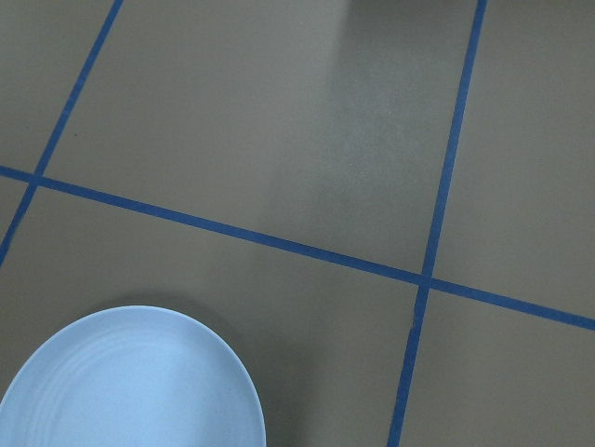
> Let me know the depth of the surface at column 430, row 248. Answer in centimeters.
About 41.3 cm.
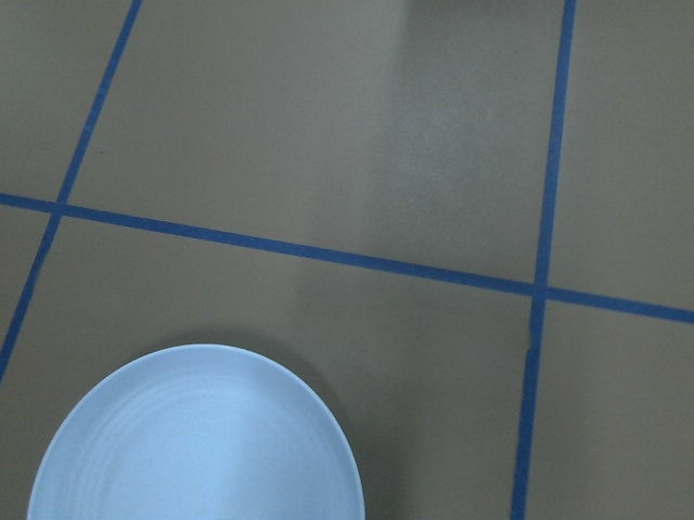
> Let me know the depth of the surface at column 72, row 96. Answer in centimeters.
About 46.0 cm.
